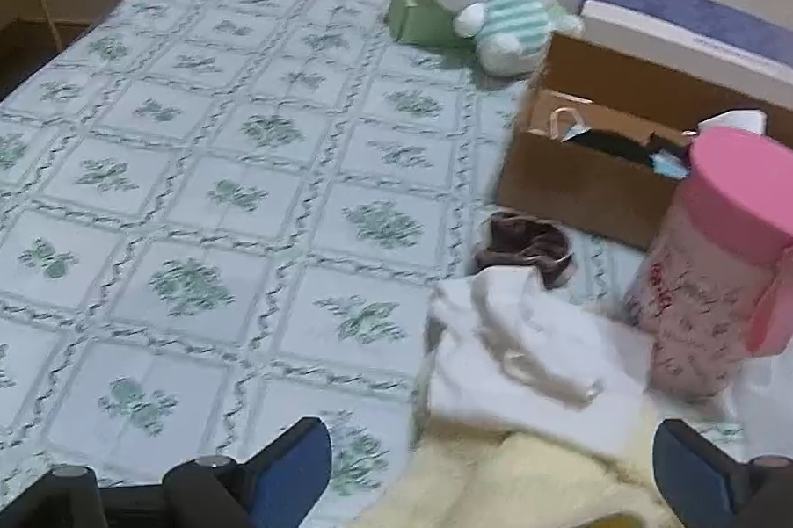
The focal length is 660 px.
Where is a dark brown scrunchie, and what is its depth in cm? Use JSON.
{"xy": [521, 246], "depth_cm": 40.4}
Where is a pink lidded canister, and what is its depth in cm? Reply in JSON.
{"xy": [739, 268], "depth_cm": 31.8}
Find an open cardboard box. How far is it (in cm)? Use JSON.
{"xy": [581, 180], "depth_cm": 44.4}
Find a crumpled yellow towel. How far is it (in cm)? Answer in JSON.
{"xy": [511, 523], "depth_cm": 23.4}
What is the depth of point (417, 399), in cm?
33.3
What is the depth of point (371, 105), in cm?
54.0
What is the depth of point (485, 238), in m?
0.416
